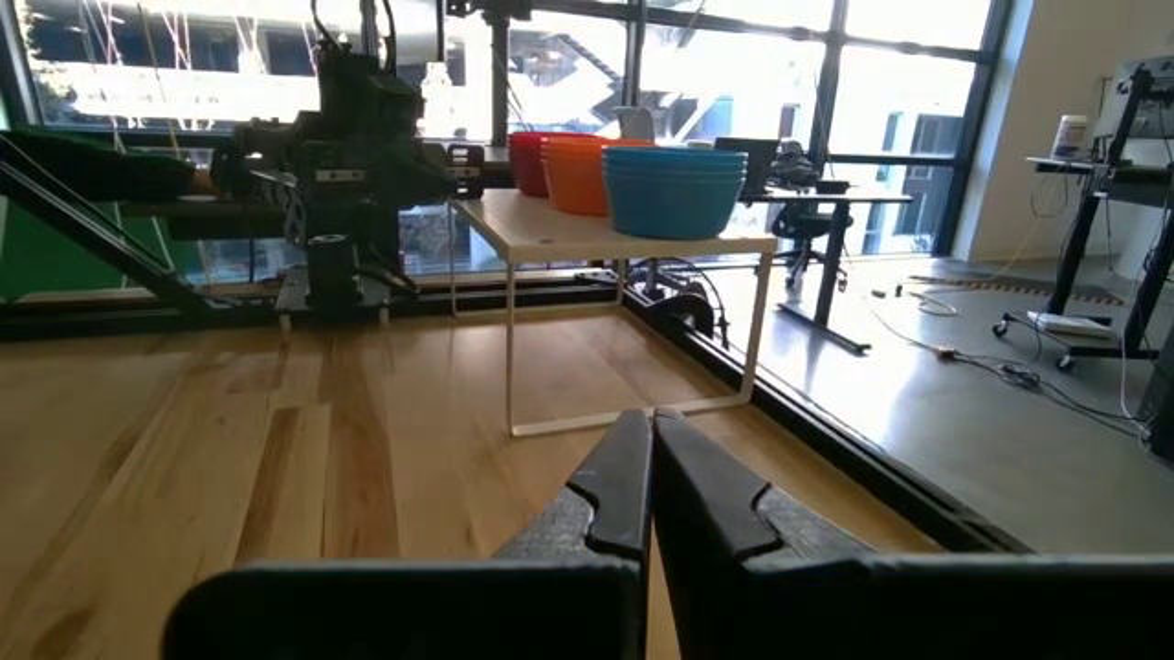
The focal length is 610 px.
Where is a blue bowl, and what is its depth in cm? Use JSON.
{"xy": [663, 209], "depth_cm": 47.2}
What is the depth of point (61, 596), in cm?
30.9
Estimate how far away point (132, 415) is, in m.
0.48
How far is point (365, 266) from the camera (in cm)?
73.6
